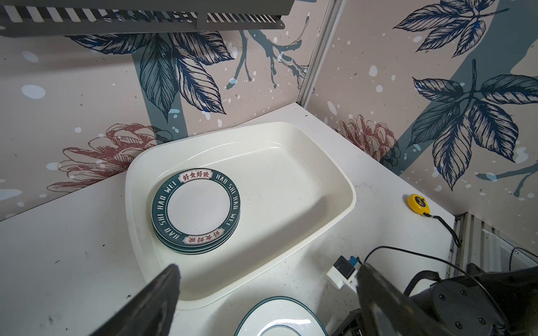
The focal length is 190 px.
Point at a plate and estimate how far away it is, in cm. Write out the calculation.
Position in the image: (199, 190)
Opposite edges: (187, 170), (203, 246)
Apparent size = sqrt((203 - 187)^2 + (246 - 170)^2) = 78 px
True size: about 17.8 cm
Depth = focal length * true size / apparent size = 190 * 17.8 / 78 = 43.4 cm
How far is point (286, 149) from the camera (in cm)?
62.6
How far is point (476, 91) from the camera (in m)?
0.51
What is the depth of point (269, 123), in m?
0.57
